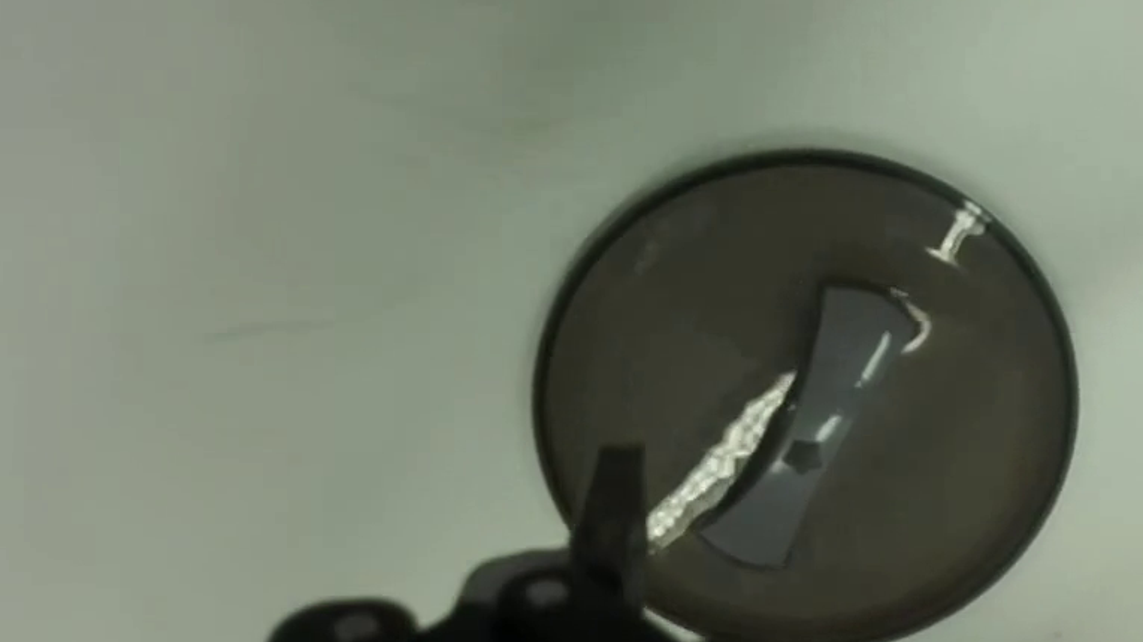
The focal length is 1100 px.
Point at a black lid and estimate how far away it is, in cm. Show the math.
Pixel: (807, 335)
Edges: (535, 400), (1076, 400)
Size in pixels = 1076 - 535 = 541 px
True size: about 11.5 cm
Distance from the camera = focal length * true size / size in pixels = 1100 * 11.5 / 541 = 23.4 cm
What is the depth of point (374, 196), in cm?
22.3
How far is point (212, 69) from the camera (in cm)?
21.6
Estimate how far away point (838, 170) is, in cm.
21.6
